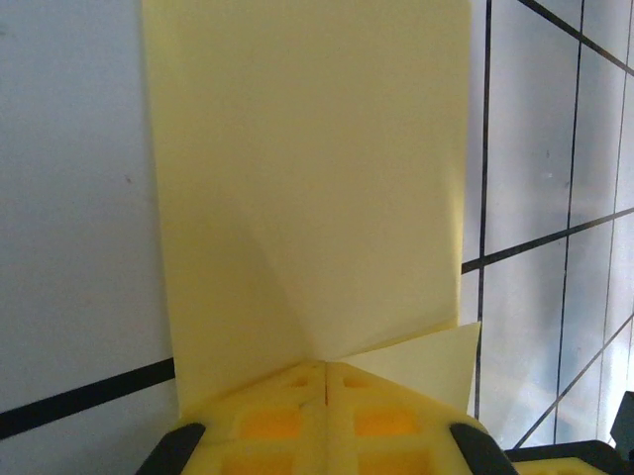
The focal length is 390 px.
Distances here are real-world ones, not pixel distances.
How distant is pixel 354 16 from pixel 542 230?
0.477 feet

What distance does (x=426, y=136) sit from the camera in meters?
0.116

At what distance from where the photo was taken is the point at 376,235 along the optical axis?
0.345 ft

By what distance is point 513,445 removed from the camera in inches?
7.40

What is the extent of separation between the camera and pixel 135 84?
0.205 feet

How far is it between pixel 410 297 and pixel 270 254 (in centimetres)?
5.2

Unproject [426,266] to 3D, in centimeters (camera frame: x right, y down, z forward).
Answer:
(3.4, 0.8, 12.1)

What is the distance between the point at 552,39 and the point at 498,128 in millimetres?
66

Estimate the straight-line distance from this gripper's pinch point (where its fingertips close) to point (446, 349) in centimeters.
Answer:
5.4

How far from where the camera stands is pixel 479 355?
15.5 centimetres

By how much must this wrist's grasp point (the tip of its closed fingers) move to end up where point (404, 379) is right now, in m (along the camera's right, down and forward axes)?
(0.025, 0.008, 0.023)

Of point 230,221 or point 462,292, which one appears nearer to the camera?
point 230,221

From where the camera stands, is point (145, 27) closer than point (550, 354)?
Yes

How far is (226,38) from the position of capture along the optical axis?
72 mm

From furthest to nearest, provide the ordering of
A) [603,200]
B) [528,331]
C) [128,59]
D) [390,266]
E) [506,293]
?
[603,200] → [528,331] → [506,293] → [390,266] → [128,59]

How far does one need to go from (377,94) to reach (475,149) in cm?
5.5

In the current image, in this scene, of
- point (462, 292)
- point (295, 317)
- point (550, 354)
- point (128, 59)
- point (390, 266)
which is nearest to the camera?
point (128, 59)

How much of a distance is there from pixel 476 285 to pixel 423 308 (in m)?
0.037

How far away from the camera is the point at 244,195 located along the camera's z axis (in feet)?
0.254

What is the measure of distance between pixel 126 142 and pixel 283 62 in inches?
1.44

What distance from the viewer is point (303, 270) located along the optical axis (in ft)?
0.293

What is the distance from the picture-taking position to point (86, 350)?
61 mm

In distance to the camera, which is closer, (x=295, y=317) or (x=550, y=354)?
(x=295, y=317)

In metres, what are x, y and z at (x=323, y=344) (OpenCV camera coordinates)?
(0.002, 0.025, 0.095)

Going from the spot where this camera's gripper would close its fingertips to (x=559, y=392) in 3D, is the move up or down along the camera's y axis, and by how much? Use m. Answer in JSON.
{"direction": "down", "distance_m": 0.056}

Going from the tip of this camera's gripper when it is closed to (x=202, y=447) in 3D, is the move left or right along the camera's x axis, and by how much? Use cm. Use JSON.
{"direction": "left", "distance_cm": 1.8}

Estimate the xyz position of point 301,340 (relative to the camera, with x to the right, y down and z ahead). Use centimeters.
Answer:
(-0.3, 2.3, 9.1)
